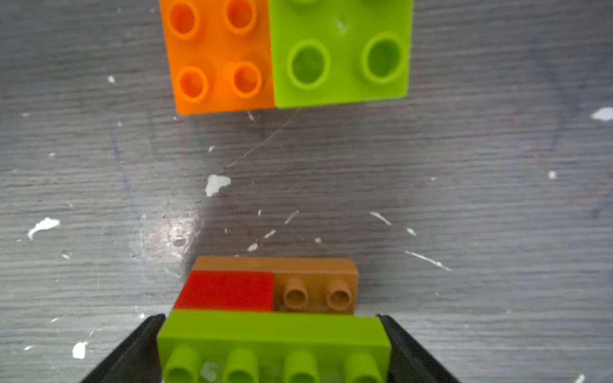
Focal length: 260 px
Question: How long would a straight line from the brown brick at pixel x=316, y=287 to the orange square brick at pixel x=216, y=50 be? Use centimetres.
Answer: 8.1 centimetres.

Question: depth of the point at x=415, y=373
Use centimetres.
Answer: 7.6 centimetres.

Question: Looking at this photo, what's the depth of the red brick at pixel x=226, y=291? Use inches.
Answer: 3.3 inches.

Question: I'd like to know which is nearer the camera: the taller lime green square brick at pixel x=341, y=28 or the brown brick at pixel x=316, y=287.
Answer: The taller lime green square brick.

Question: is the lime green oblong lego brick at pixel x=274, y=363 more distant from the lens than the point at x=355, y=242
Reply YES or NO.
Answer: NO.

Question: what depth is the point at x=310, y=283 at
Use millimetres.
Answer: 96 millimetres.

